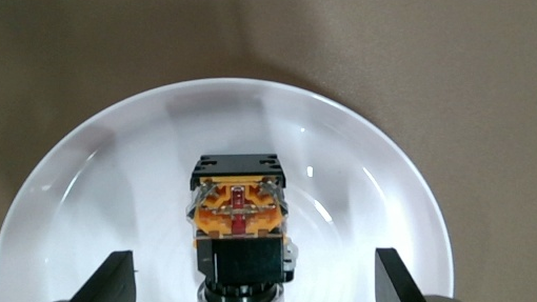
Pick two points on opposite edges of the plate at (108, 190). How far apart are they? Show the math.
Physical size ≈ 17.1 cm
Edges: (5, 218), (441, 218)
Size in the image = 441 - 5 = 436 px
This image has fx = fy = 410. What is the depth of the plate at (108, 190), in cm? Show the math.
Distance = focal length · physical size / size in the image = 410 · 17.1 / 436 = 16.1 cm
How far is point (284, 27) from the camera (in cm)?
16.5
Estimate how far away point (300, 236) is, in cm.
17.7
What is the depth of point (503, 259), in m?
0.192
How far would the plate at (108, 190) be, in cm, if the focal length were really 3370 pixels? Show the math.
Distance = focal length · physical size / size in the image = 3370 · 17.1 / 436 = 132.2 cm
